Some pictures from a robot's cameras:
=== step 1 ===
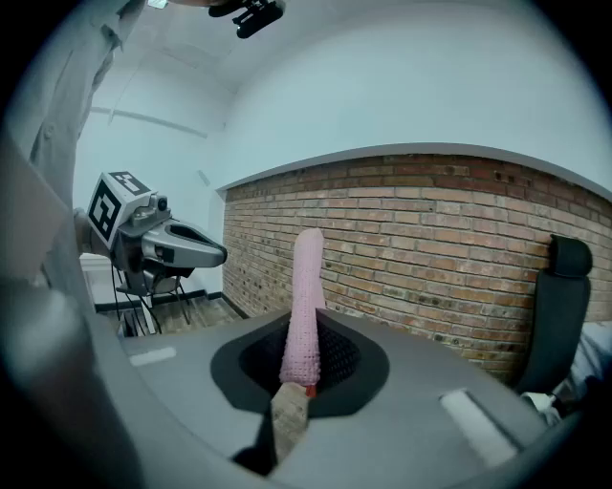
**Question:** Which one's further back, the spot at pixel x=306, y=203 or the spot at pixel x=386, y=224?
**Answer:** spot at pixel x=306, y=203

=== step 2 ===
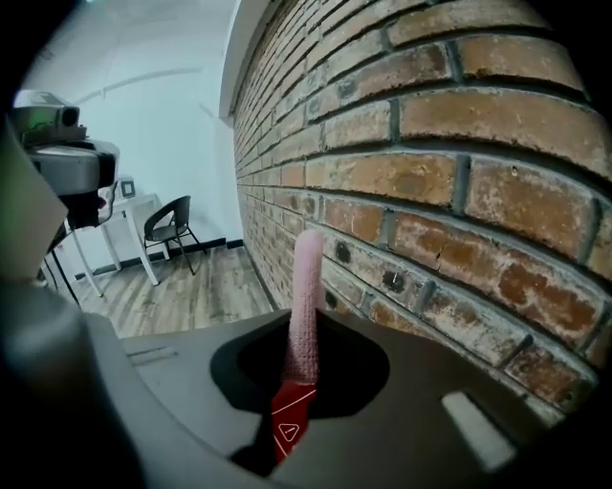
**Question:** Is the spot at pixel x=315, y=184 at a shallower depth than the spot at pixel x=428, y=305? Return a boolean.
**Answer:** False

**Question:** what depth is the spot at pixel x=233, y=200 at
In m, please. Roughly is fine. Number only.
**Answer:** 1.43

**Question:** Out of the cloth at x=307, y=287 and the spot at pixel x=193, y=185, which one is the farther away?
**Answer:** spot at pixel x=193, y=185

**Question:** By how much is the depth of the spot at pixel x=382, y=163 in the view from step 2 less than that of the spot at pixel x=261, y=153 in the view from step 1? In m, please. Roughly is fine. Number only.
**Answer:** 0.84

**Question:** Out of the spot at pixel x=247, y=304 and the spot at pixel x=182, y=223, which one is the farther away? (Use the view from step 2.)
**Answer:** spot at pixel x=182, y=223

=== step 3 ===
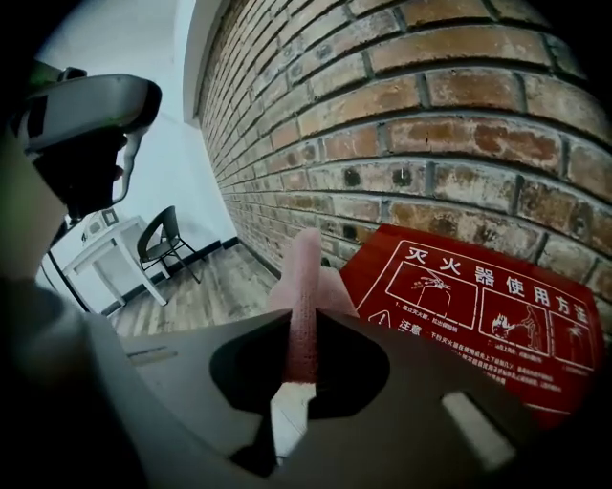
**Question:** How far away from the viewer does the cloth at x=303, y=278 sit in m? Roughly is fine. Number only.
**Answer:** 0.10

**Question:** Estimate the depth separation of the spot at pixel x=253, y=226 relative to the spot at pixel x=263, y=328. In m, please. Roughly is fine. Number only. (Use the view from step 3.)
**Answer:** 0.80

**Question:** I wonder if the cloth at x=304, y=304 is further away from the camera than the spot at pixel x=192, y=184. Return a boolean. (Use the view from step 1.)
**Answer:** False

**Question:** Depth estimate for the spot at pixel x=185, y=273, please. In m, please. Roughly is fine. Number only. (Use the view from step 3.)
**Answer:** 1.25

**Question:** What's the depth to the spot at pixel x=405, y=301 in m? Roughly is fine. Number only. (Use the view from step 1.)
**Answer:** 0.57

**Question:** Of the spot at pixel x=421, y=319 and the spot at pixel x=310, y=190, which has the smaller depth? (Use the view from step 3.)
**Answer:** spot at pixel x=421, y=319

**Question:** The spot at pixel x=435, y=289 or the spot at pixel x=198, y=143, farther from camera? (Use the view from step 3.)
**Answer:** spot at pixel x=198, y=143

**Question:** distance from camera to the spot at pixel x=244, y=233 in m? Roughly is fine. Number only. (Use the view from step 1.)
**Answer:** 1.37

